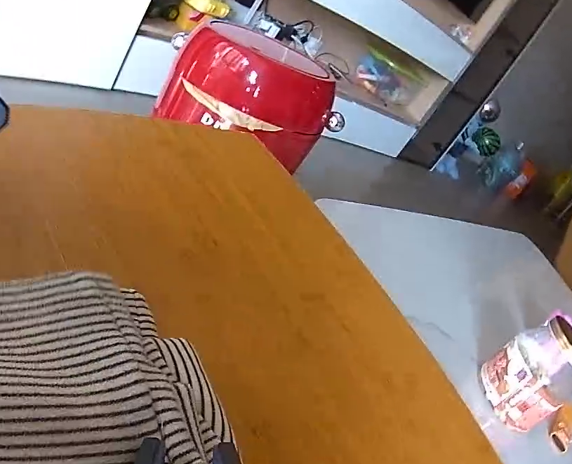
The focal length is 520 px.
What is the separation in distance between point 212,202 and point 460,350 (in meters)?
0.49

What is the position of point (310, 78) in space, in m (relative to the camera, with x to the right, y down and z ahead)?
(0.043, -0.233, 0.775)

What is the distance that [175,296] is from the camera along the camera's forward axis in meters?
0.31

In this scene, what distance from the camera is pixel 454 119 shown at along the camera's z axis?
2.92 meters

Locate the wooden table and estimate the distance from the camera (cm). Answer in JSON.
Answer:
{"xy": [215, 221], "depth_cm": 40.6}

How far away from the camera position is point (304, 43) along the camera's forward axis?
2.36 meters

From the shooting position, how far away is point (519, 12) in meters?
2.54

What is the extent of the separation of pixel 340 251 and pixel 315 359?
15.8 cm

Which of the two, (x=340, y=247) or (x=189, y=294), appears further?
(x=340, y=247)

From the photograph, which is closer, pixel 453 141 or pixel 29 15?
pixel 29 15

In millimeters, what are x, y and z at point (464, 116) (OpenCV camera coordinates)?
(1078, -717, 2969)

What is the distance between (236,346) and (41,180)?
0.582 feet

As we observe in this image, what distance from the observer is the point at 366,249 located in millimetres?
813

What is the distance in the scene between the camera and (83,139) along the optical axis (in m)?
0.41

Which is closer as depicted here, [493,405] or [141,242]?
[141,242]

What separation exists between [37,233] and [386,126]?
2.48m

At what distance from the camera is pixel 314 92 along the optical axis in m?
0.79

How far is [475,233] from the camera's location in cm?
125.9
